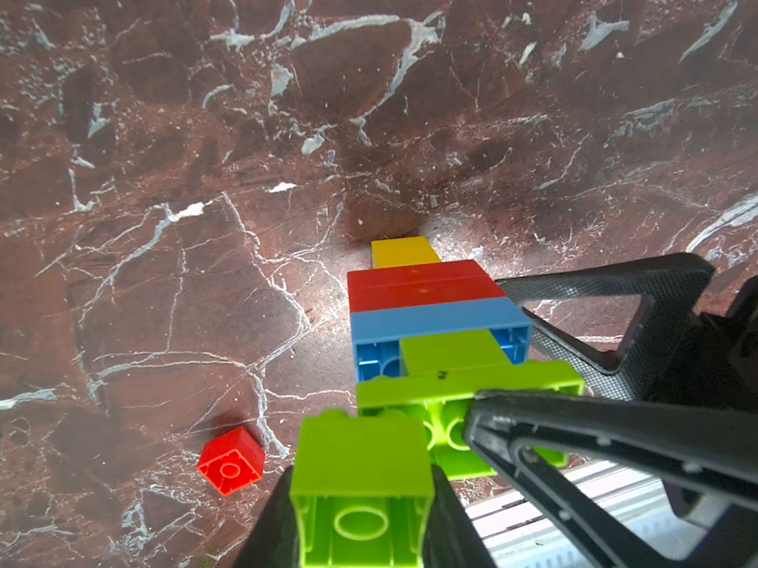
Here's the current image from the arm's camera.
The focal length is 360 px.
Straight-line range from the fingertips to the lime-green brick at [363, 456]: 1.6cm.
